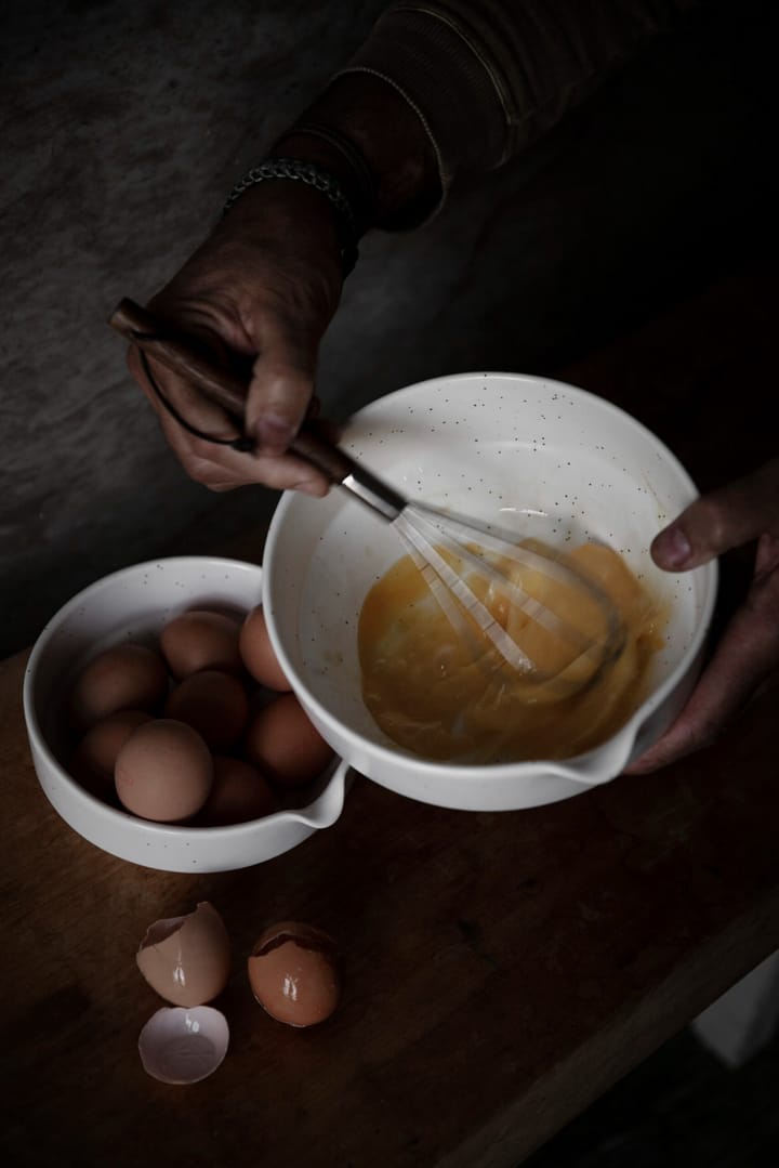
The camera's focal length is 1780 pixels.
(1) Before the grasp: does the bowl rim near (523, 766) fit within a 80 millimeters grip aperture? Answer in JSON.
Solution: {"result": false}
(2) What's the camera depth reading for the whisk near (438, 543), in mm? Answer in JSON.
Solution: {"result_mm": 880}
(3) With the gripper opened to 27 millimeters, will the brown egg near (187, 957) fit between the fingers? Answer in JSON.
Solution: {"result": false}
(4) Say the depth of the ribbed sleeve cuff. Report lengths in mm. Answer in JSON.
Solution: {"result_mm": 915}
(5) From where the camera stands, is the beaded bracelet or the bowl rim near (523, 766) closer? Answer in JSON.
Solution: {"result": "bowl rim"}
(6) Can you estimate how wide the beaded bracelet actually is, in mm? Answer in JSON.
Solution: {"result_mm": 57}
